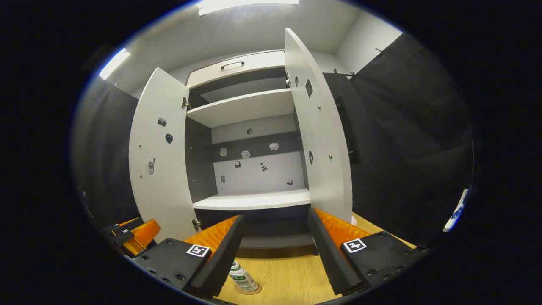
How far does the surface at (298, 175) lie from the point of view of this shot?
a. 150.4 cm
b. 72.2 cm
b.
How far does the surface at (383, 164) sit from the surface at (298, 175)?
a. 20.2 cm
b. 131.9 cm
c. 37.7 cm
d. 70.5 cm
d.
distance from camera to the surface at (231, 72)?
a. 31.2 cm
b. 47.7 cm
c. 13.3 cm
d. 20.4 cm
b.
From the camera, how far is the surface at (383, 164)?
a. 76.6 cm
b. 47.8 cm
c. 29.9 cm
a.
